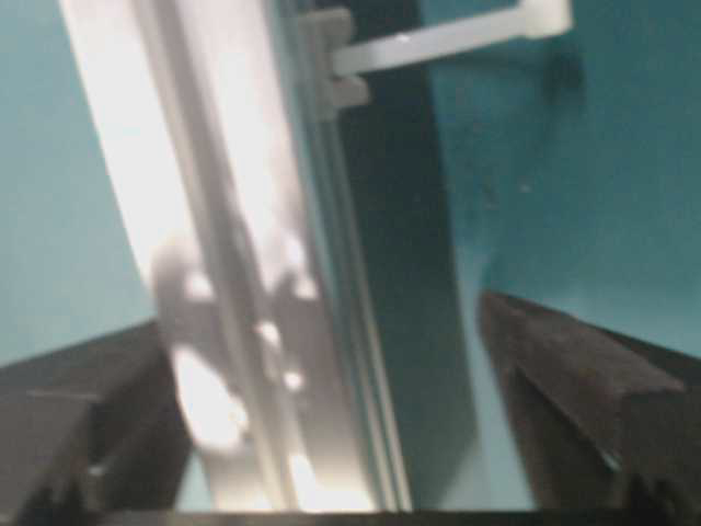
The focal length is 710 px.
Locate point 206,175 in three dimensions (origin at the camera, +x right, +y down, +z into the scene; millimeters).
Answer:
(-23, -16, 116)

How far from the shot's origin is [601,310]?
0.539ft

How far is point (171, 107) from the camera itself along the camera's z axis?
0.11 metres

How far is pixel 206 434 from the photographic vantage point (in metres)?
0.13

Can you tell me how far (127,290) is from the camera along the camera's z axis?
18.3 cm

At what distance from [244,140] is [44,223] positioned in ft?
0.30

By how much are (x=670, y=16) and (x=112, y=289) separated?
5.62 inches

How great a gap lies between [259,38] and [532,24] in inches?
2.14

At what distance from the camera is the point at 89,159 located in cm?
17.1

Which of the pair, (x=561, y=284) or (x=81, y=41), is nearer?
(x=81, y=41)

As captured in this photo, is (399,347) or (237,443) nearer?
(237,443)

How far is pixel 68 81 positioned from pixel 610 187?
0.409ft

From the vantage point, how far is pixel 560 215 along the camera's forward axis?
15.8cm

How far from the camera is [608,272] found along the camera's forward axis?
0.16 metres

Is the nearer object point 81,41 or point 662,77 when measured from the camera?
point 81,41

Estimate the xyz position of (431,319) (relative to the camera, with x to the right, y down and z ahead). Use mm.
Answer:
(20, 11, 170)

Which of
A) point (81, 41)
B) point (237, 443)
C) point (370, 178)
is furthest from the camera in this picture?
point (370, 178)

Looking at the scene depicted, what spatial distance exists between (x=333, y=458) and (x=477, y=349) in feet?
0.19

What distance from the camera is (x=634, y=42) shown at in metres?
0.14

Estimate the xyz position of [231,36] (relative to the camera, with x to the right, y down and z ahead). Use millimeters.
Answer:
(-17, -36, 107)

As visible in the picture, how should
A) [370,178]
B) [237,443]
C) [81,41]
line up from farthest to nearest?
[370,178], [237,443], [81,41]

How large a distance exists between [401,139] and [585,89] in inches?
1.56

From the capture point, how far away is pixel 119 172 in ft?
0.33
